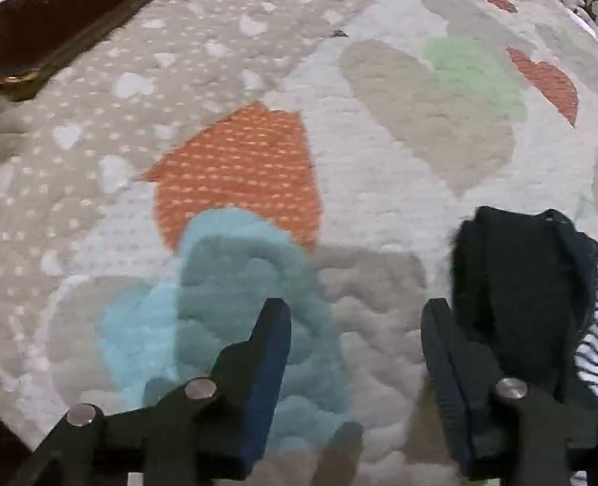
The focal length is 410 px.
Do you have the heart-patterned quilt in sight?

Yep.

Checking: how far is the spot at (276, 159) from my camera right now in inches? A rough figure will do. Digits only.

7

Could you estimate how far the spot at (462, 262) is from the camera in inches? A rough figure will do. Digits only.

7

